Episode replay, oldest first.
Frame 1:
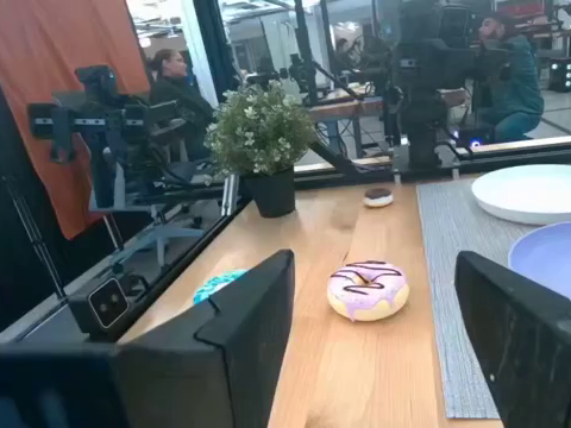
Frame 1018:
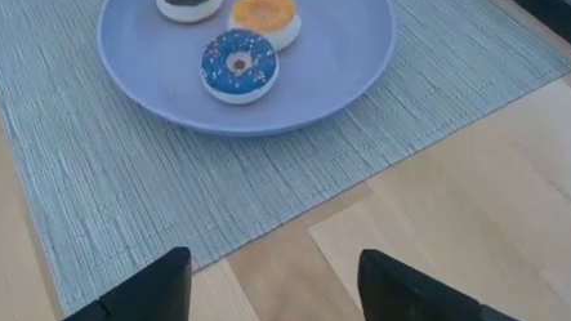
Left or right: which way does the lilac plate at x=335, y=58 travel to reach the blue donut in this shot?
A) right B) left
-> B) left
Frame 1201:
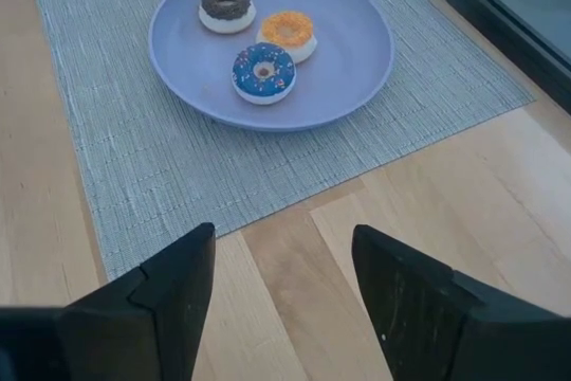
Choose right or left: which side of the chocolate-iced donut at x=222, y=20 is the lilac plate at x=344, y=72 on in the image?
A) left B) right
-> B) right
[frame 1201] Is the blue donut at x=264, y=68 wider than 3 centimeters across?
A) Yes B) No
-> A) Yes
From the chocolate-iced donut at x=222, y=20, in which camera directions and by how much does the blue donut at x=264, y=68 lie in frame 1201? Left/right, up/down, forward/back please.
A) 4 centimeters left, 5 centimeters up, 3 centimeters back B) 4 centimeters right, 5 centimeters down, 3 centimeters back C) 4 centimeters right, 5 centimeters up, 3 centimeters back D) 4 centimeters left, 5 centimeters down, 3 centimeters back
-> B) 4 centimeters right, 5 centimeters down, 3 centimeters back
